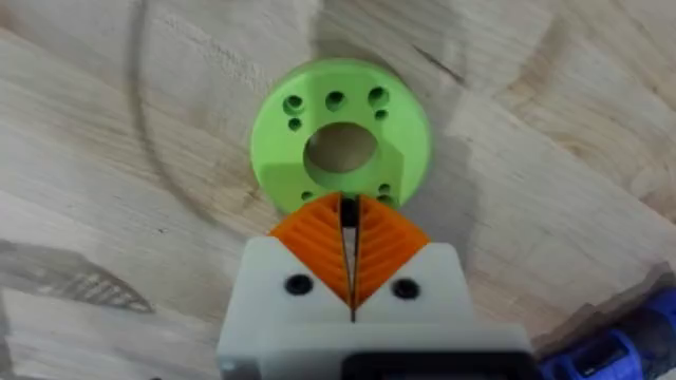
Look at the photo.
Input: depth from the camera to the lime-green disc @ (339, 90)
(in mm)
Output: 170 millimetres
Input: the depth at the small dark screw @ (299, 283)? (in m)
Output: 0.14 metres
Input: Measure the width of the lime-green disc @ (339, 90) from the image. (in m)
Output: 0.08 metres
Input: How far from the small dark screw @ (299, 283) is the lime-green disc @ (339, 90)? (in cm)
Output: 8 centimetres
